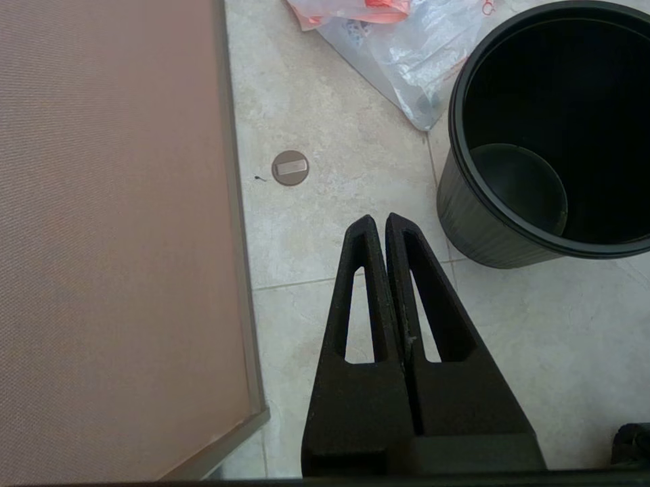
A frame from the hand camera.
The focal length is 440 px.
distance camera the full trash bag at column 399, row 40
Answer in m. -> Close to 0.676 meters.
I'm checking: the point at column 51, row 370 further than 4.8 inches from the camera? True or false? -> True
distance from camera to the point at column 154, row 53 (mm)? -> Depth: 453 millimeters.
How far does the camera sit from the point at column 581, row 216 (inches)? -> It's roughly 24.1 inches from the lens.
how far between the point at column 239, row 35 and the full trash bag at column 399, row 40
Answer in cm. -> Roughly 29.0 centimeters in a straight line.
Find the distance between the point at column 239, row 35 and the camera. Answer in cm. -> It's about 78.0 centimeters away.
